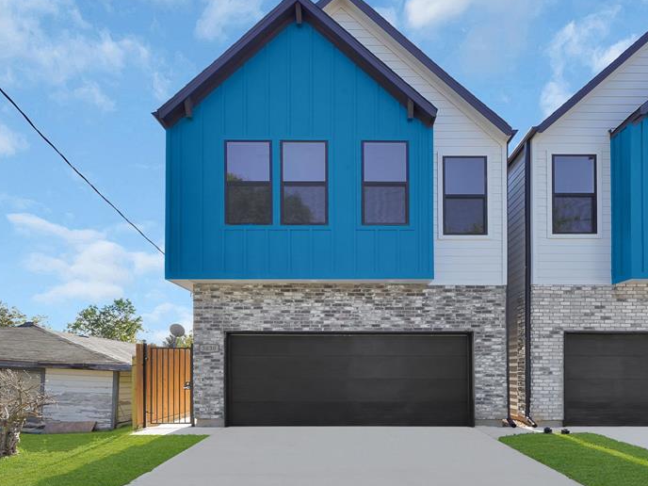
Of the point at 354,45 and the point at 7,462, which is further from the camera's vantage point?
the point at 354,45

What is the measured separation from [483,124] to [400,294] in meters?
3.63

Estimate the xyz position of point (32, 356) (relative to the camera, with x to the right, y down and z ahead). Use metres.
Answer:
(-6.40, 2.49, 15.52)

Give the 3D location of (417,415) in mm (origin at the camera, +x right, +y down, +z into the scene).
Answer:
(1794, 3294, 13368)

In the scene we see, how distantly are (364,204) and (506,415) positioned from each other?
4831 mm

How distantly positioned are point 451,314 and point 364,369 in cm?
198

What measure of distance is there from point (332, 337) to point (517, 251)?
14.4 feet

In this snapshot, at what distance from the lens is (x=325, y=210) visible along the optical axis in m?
12.7

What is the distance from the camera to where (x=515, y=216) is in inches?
585

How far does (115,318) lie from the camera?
4433 centimetres

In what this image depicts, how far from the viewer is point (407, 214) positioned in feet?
41.5

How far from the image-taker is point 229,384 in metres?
13.5

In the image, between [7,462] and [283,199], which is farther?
[283,199]

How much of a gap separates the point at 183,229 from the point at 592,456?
300 inches

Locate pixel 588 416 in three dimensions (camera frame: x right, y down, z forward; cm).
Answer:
(507, 333, 1334)

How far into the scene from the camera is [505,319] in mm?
13104

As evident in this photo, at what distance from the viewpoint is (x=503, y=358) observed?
13167 millimetres

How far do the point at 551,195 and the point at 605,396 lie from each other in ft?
13.1

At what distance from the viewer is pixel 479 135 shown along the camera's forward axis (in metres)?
13.3

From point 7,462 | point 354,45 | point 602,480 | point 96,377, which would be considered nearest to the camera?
point 602,480

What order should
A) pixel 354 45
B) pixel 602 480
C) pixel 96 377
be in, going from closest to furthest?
pixel 602 480 → pixel 354 45 → pixel 96 377

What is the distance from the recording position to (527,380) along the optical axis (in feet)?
43.6
